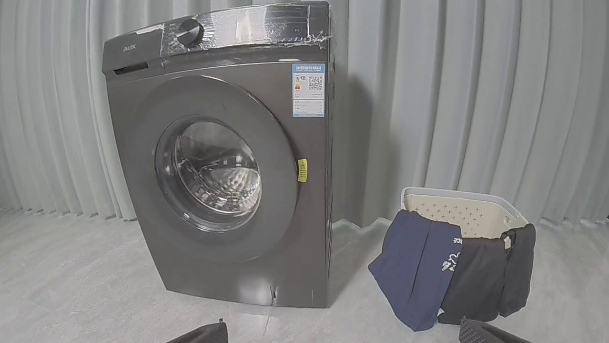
the blue garment at (413, 268)-the basket at (483, 215) closer to camera: the blue garment
object width the blue garment at (413, 268): 0.207 meters
the washing machine at (219, 98) to the basket at (483, 215) dist: 0.881 meters
depth of the washing machine at (219, 98): 0.455 meters
